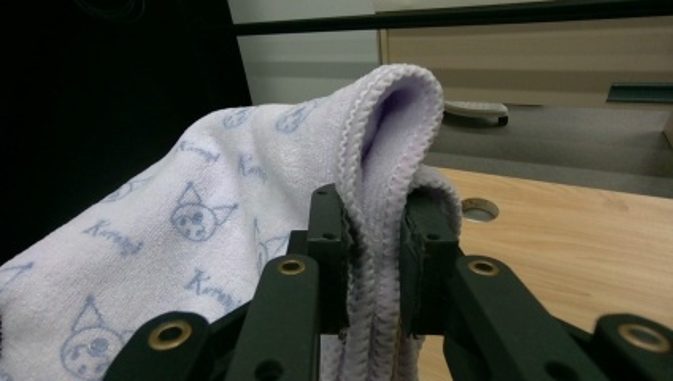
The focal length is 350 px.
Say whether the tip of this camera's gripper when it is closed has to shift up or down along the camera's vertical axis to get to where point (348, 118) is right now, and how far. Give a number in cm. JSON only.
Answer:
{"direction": "up", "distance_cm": 2.6}

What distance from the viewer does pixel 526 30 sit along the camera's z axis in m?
1.168

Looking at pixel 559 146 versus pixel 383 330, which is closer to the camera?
pixel 383 330

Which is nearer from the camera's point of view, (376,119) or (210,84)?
(376,119)

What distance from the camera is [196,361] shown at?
5.1cm

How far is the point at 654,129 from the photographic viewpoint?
1591 millimetres

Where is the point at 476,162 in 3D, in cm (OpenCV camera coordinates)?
(63.4, -12.3, 154.7)

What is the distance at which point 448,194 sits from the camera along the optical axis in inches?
3.98

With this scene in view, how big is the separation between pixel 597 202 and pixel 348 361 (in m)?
0.449

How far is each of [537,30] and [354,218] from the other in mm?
1368

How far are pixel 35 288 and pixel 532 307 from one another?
0.150m

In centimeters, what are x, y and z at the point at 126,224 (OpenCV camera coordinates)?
(-8.2, 1.4, 13.4)

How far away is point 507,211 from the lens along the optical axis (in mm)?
419

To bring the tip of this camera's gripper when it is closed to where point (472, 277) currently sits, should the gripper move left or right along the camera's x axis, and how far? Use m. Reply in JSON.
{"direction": "right", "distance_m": 0.017}

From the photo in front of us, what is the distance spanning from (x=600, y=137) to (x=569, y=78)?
61.3cm

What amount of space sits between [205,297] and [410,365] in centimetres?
7.6

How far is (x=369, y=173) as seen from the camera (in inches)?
3.91

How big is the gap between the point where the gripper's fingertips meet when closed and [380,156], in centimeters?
2.2

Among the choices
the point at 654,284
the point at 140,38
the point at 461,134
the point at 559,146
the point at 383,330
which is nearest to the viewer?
the point at 383,330

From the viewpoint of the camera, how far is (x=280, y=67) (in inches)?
62.96

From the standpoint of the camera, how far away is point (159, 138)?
1.305m

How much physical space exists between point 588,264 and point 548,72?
3.626 ft

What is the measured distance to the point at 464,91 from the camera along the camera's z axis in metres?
1.362

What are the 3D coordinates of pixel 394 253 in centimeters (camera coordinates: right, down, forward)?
(1.6, 1.7, 9.3)

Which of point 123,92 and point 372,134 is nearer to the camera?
point 372,134

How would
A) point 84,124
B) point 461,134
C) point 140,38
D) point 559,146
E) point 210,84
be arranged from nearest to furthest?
point 84,124 → point 140,38 → point 210,84 → point 559,146 → point 461,134

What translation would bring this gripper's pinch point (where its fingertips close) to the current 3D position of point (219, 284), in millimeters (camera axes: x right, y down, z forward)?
(-52, 29, 17)
